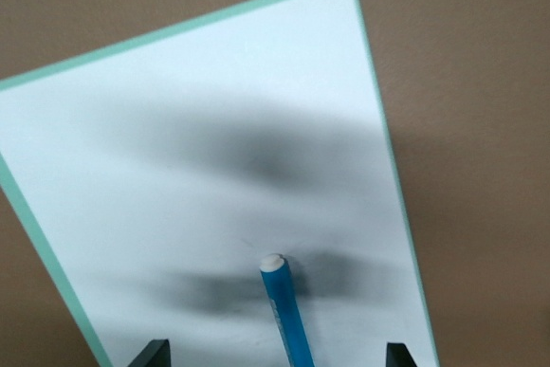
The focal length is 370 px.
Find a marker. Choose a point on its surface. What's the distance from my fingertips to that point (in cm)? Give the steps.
Where the fingertips would meet: at (281, 351), depth ≈ 16.4 cm
Marker: at (289, 340), depth ≈ 23.0 cm
Forward = object depth − fingertip depth = 23.0 − 16.4 = 6.6 cm
Right of the fingertips ≈ 0.1 cm
Down from the fingertips ≈ 1.8 cm
Total distance = √(forward² + right² + down²) = √(6.6² + 0.1² + 1.8²) = 6.8 cm
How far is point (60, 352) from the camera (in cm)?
24.2
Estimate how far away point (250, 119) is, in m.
0.205
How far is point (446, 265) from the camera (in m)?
0.236
